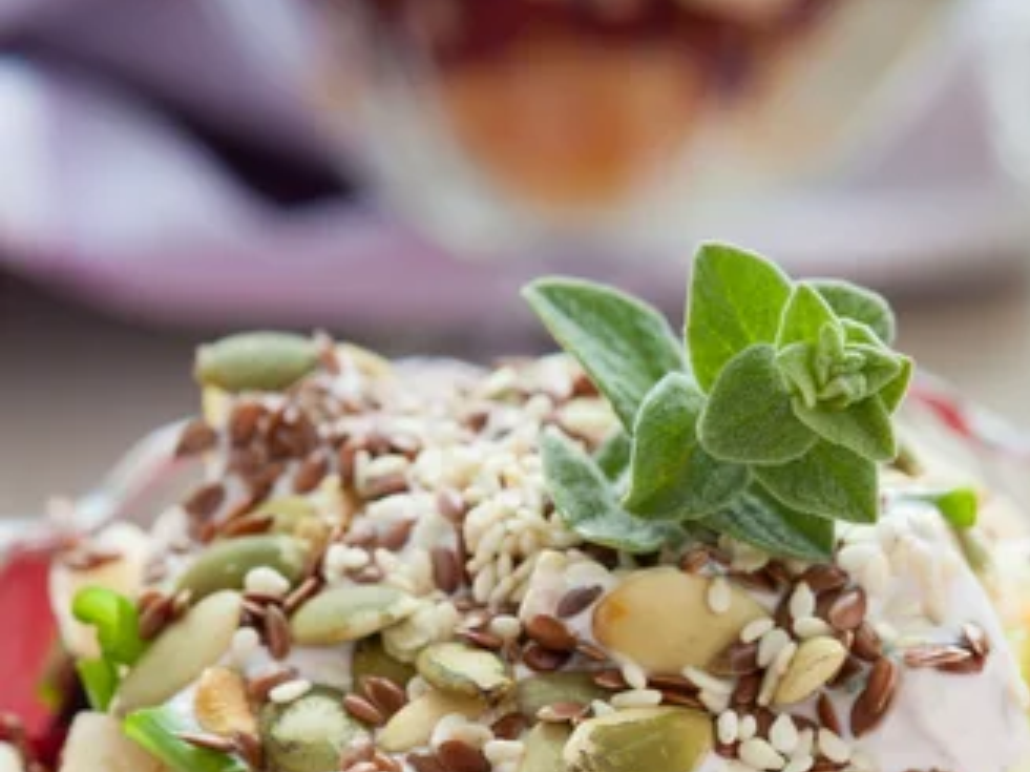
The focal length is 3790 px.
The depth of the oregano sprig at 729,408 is 30.5 centimetres.
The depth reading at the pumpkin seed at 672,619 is 31.0 centimetres.
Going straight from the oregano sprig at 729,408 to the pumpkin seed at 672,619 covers 1.8 centimetres.
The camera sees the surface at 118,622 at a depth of 33.0 centimetres.
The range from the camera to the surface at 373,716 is 31.2 centimetres.
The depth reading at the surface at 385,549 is 32.4 centimetres.
